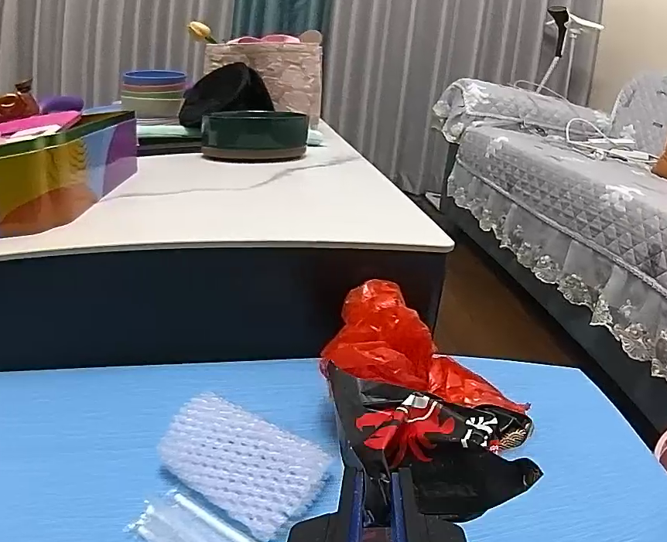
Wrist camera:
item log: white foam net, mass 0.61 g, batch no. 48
**Question:** From the camera's point of view, which is nearer: the spot at pixel column 618, row 528 or the black snack wrapper at column 441, row 435?
**Answer:** The black snack wrapper at column 441, row 435.

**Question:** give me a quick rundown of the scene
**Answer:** Crumpled red plastic, a black wrapper with red and white print and a white foam net are on a blue tabletop in front of the gripper. Behind it is a white-topped table with a dark side, holding bowls, a colorful box and a basket. A sofa with a lace-trimmed cover is on the right, with grey curtains at the back.

**Question:** If I'm looking through this camera, how far away is the spot at pixel column 323, row 180?
**Answer:** 0.501 metres.

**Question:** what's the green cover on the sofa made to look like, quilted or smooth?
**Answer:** The sofa cover is grey rather than green, and it looks quilted.

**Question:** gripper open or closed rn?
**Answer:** Closed

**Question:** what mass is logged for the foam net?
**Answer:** The foam net's logged mass is 0.61 g.

